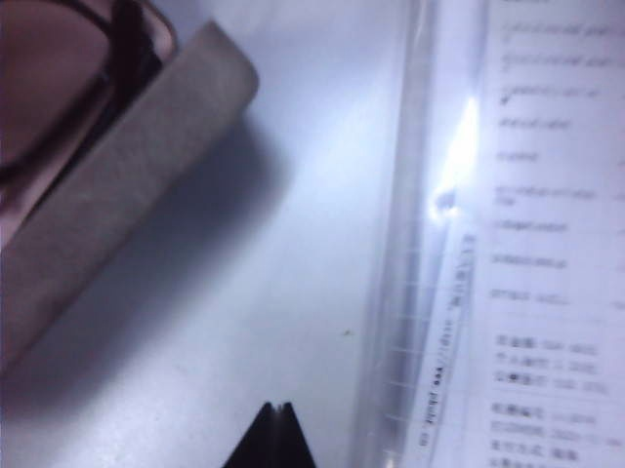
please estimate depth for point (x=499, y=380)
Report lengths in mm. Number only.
131

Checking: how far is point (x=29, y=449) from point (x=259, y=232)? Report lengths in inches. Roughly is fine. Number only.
4

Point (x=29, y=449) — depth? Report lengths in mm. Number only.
148

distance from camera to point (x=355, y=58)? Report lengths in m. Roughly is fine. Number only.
0.15

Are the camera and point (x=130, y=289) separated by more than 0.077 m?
yes

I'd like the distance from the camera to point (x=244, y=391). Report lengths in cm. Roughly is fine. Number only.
14

